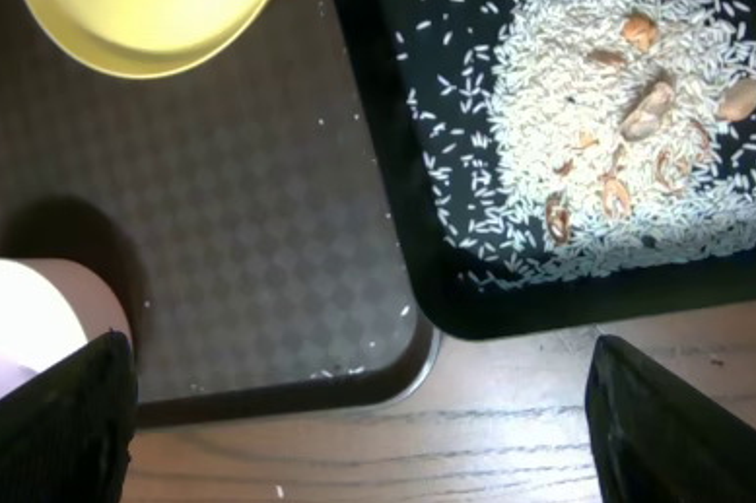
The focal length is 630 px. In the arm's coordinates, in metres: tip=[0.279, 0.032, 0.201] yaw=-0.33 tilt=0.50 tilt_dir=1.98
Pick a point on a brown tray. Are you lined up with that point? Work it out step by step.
Brown tray: pixel (193, 179)
Where the gripper would land: (512, 205)
Offset right in the image ≈ -0.172 m
Offset up in the image ≈ 0.006 m
Image right, in the arm's axes = (cos(yaw), sin(yaw)) = (cos(-0.33), sin(-0.33)) = (0.946, -0.324)
Image up, in the arm's axes = (-sin(yaw), cos(yaw)) = (0.324, 0.946)
Move = offset right * image right + offset up * image up = -0.172 * (0.946, -0.324) + 0.006 * (0.324, 0.946) = (-0.161, 0.061) m
Goal = tip + move = (0.279, 0.032) + (-0.161, 0.061) = (0.118, 0.093) m
Length of the move = sqrt((-0.161)^2 + 0.061^2) = 0.172 m
Lined up (within 0.02 m)? 0.172 >= 0.02, so no
